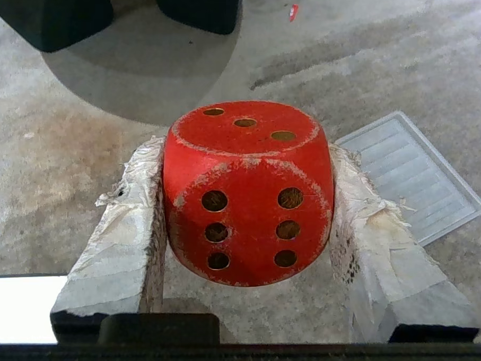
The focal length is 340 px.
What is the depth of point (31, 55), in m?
0.989
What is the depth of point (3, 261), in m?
0.736
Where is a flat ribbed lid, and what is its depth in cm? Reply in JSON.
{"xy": [410, 175], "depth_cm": 72.1}
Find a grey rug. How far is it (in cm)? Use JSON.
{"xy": [33, 138], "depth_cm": 86.3}
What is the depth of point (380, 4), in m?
0.939
